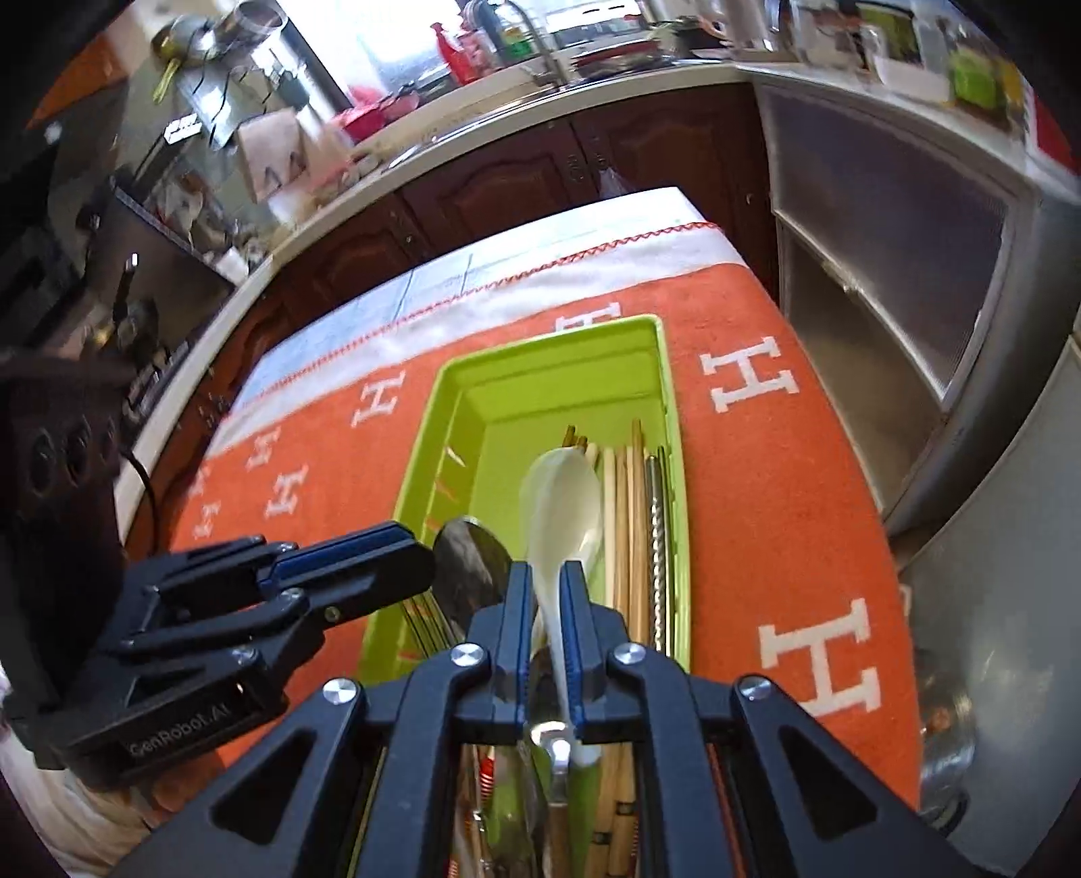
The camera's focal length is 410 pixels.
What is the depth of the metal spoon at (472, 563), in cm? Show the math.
True span ≈ 3.4 cm
Edge pixels: (434, 596), (499, 541)
Apparent span = √((499 − 434)² + (596 − 541)²) = 85 px
Depth = focal length × true span / apparent span = 410 × 3.4 / 85 = 16.4 cm
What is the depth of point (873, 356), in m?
0.492
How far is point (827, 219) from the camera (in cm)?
46.3
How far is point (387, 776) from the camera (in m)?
0.046
